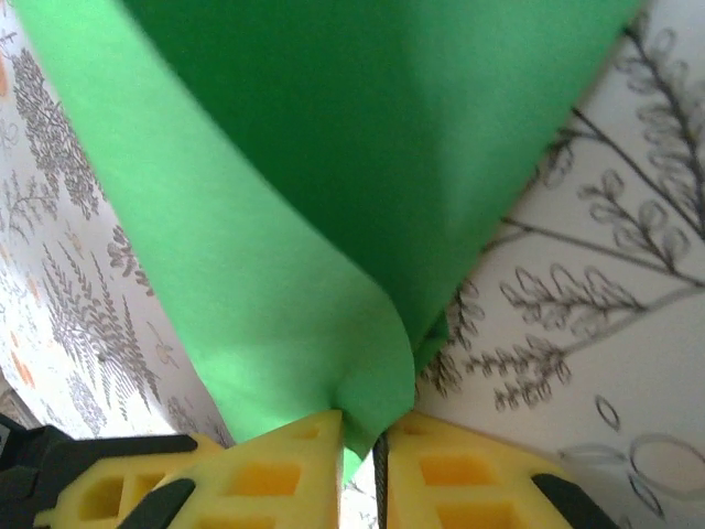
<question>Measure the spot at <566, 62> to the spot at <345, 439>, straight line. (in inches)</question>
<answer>About 3.1 in.</answer>
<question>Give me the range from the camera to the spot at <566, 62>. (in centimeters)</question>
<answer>About 5.0 cm.</answer>
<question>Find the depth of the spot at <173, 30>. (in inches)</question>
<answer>About 2.8 in.</answer>
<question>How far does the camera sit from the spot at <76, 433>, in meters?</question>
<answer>About 0.341 m.</answer>
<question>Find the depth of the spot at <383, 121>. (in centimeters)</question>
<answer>About 6.3 cm.</answer>
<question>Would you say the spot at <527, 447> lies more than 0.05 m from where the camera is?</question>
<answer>Yep.</answer>
